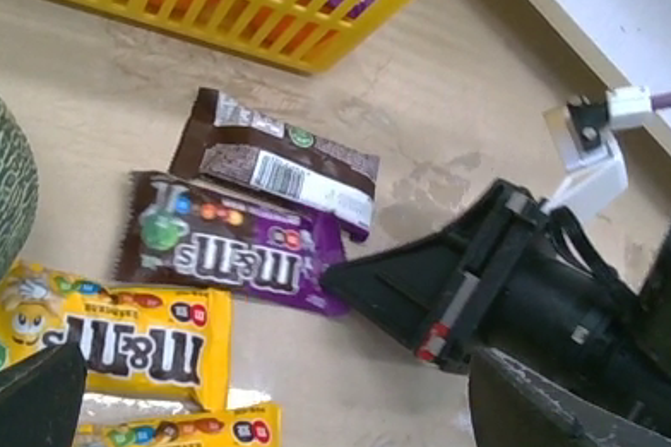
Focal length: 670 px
Where should a robot be, left or right of the yellow packet at pixel (156,343), to pull it away from the side edge of the picture it's nearest? Answer: right
If the robot must leave behind whichever item appears nearer the bottom of the photo, which of the purple packet at pixel (190,233) or the yellow packet at pixel (156,343) does it take? Answer: the purple packet
